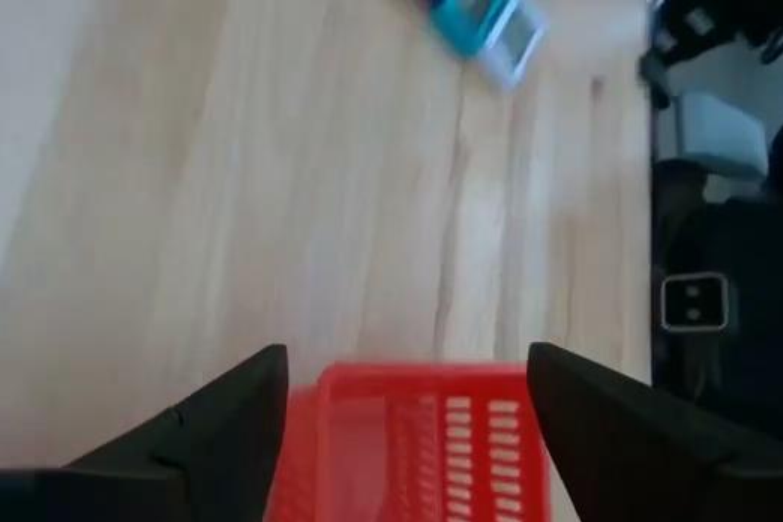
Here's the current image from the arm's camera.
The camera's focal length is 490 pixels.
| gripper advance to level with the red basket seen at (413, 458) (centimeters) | 9 |
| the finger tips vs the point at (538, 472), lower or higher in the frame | higher |
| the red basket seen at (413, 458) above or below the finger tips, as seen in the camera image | below |
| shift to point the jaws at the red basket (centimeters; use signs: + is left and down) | (-1, 10) |
